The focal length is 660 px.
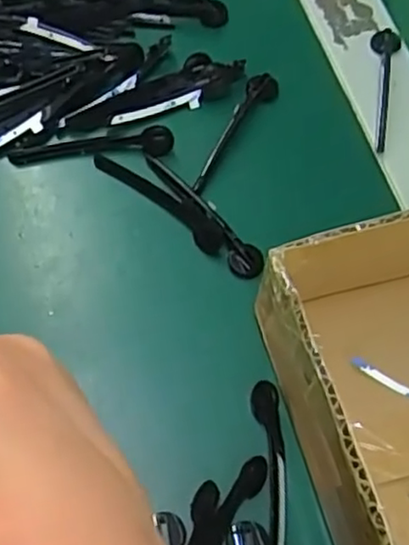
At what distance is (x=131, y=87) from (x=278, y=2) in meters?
0.097

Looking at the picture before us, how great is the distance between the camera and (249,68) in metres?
0.327

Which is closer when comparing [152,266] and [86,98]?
[152,266]

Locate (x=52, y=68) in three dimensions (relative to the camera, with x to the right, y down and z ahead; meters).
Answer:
(-0.072, -0.095, 0.312)

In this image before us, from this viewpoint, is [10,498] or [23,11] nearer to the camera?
[10,498]

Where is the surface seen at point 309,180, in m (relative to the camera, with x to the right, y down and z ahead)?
(0.048, -0.042, 0.312)

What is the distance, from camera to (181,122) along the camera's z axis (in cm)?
31.6

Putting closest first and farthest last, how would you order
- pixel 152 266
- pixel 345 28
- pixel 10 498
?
pixel 10 498
pixel 152 266
pixel 345 28

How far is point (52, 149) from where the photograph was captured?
303 mm

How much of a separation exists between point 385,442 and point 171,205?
0.132 m

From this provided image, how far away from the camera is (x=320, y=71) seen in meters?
0.335

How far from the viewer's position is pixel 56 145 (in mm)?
303

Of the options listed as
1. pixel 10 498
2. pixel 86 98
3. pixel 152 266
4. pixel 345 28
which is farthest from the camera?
pixel 345 28

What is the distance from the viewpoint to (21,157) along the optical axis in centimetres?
30.1

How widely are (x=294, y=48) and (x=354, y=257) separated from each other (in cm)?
14.1

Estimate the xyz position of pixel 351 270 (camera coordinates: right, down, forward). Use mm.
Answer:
(56, -1, 256)

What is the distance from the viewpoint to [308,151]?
31.5 cm

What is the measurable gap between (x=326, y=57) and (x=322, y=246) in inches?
5.76

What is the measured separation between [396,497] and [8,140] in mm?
222

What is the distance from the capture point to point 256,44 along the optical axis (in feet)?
1.114

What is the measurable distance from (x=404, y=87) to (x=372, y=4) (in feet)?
0.174

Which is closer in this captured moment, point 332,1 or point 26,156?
point 26,156

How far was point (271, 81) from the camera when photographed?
32.3cm
